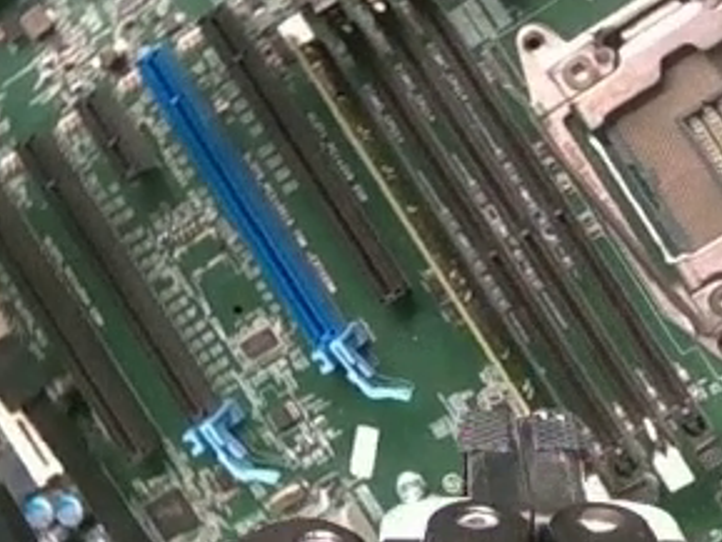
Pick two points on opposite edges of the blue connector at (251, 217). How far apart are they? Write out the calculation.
Physical span ≈ 10.9 cm
Opposite edges: (139, 59), (379, 398)
Apparent span = √((379 − 139)² + (398 − 59)²) = 415 px
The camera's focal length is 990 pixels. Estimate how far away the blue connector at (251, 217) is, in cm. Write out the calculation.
Depth = focal length × physical span / apparent span = 990 × 10.9 / 415 = 26.0 cm
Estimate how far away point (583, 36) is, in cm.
25.9
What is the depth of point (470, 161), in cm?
26.3
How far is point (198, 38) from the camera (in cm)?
27.1
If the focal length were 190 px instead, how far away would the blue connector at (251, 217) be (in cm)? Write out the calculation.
Depth = focal length × physical span / apparent span = 190 × 10.9 / 415 = 5.0 cm
